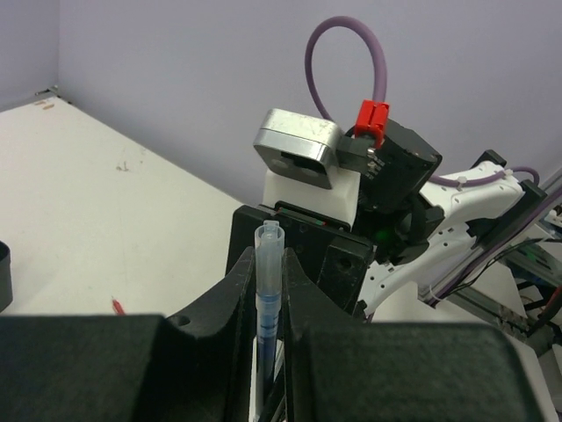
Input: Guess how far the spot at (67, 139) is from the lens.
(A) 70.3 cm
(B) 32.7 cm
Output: (A) 70.3 cm
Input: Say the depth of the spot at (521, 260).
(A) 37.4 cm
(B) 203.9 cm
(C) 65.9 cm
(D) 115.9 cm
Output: (D) 115.9 cm
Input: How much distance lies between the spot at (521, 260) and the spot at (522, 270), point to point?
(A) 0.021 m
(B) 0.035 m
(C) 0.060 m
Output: (B) 0.035 m
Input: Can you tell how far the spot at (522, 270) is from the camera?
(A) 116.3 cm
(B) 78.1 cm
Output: (A) 116.3 cm
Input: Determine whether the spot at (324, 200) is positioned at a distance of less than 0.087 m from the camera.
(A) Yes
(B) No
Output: (B) No
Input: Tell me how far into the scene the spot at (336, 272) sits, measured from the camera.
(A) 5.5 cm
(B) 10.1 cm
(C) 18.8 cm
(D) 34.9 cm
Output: (C) 18.8 cm
